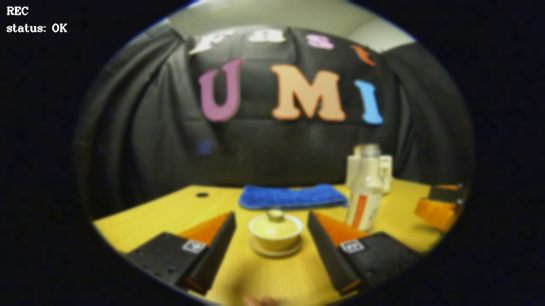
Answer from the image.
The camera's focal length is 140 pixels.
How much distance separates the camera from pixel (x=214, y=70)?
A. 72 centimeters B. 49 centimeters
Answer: B.
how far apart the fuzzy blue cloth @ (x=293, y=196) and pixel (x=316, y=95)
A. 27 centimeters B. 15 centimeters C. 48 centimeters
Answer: C.
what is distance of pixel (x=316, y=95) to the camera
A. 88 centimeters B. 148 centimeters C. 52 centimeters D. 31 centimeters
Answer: C.
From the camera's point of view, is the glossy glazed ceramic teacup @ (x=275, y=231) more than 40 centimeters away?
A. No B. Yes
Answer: A.
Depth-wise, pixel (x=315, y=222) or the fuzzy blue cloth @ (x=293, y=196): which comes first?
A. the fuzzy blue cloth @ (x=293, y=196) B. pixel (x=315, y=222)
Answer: B.
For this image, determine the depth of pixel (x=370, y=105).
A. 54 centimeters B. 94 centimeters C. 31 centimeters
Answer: A.
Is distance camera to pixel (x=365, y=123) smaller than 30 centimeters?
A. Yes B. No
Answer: B.
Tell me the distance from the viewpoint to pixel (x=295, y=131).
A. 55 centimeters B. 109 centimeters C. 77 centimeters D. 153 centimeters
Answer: A.
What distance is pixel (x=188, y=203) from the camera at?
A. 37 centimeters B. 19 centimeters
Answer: A.
